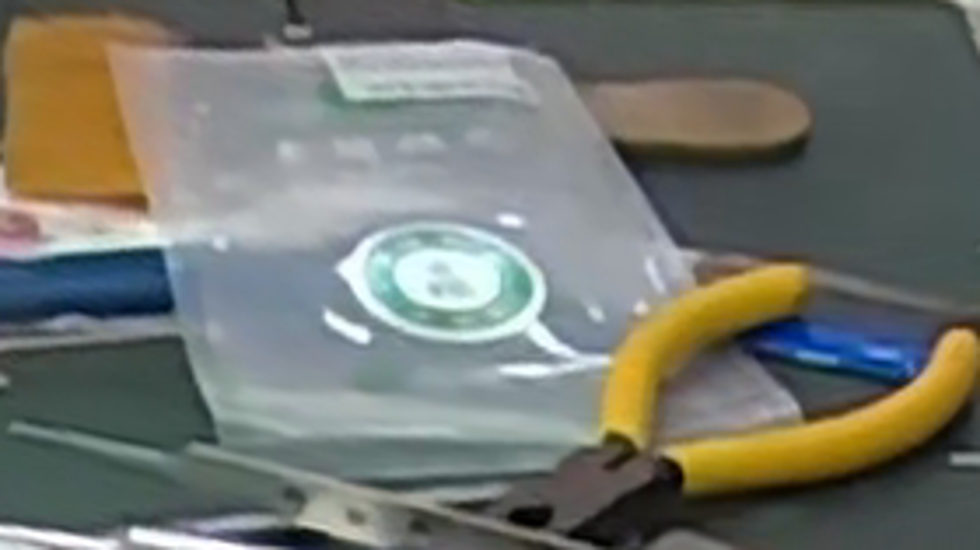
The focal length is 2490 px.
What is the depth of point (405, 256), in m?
0.449
